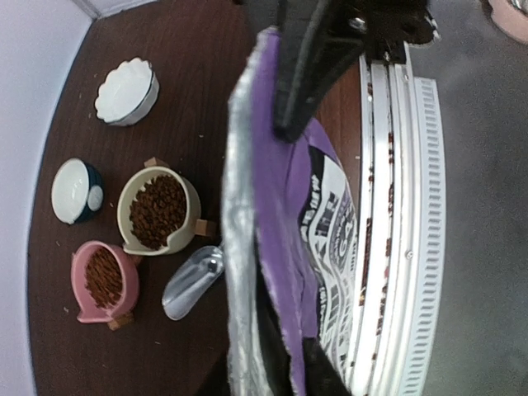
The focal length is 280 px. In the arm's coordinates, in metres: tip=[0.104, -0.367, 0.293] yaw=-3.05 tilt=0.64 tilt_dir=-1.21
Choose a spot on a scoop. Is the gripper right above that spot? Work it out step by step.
Scoop: pixel (202, 268)
Where the gripper would land: (274, 350)
Gap right in the image ~ -0.151 m
Gap up in the image ~ 0.020 m
Image right, in the arm's axes = (cos(yaw), sin(yaw)) = (cos(-3.05), sin(-3.05)) = (-0.996, -0.091)
Image up, in the arm's axes = (-sin(yaw), cos(yaw)) = (0.091, -0.996)
Move = gap right * image right + gap up * image up = -0.151 * (-0.996, -0.091) + 0.020 * (0.091, -0.996) = (0.152, -0.006) m
Goal = tip + move = (0.104, -0.367) + (0.152, -0.006) = (0.256, -0.373) m
Length of the move = sqrt(0.152**2 + (-0.006)**2) = 0.152 m
Lined up (within 0.02 m)? 0.152 >= 0.02, so no
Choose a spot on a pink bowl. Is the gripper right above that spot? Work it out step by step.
Pink bowl: pixel (91, 313)
Where the gripper would land: (274, 350)
Gap right in the image ~ -0.346 m
Gap up in the image ~ -0.070 m (as if seen from straight overhead; perspective puts the point's pixel above the landing spot)
Image right, in the arm's axes = (cos(yaw), sin(yaw)) = (cos(-3.05), sin(-3.05)) = (-0.996, -0.091)
Image up, in the arm's axes = (-sin(yaw), cos(yaw)) = (0.091, -0.996)
Move = gap right * image right + gap up * image up = -0.346 * (-0.996, -0.091) + (-0.070) * (0.091, -0.996) = (0.338, 0.101) m
Goal = tip + move = (0.104, -0.367) + (0.338, 0.101) = (0.442, -0.266) m
Length of the move = sqrt(0.338**2 + 0.101**2) = 0.353 m
Lined up (within 0.02 m)? 0.353 >= 0.02, so no
